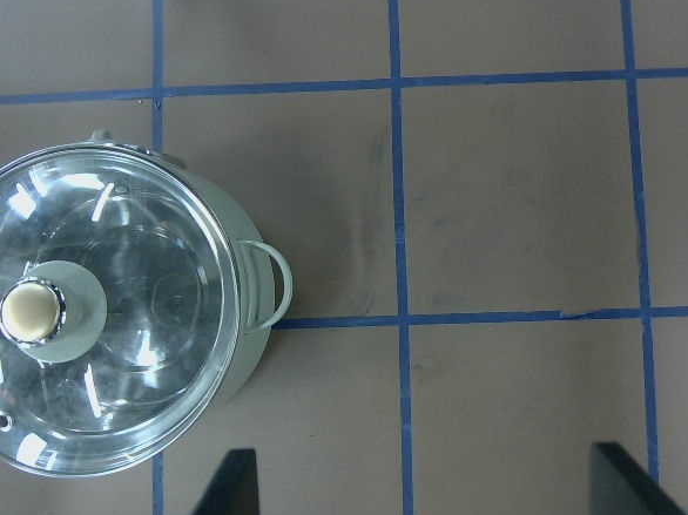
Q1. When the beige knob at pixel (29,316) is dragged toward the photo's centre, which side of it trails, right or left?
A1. left

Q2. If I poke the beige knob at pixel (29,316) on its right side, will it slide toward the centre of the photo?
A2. no

